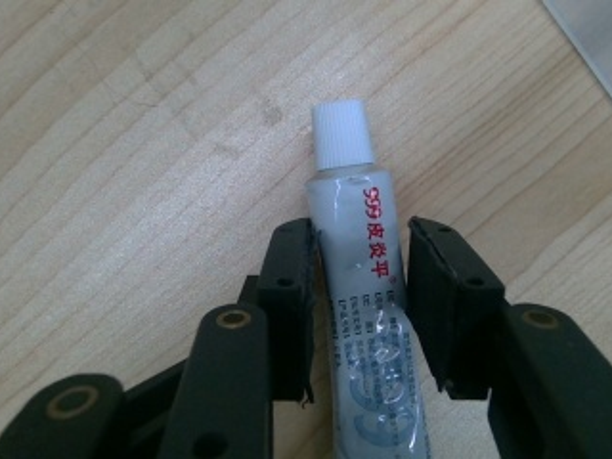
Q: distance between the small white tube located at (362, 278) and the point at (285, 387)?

2.7 centimetres.

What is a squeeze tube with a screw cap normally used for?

It is normally used to hold and dispense a cream, ointment or paste.

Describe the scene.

A white tube with a ribbed white cap and red Chinese lettering lies between two black gripper fingers. Beneath it is a light wood-grain surface. Part of a grey object shows in the top right corner.

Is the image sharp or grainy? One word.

Grainy

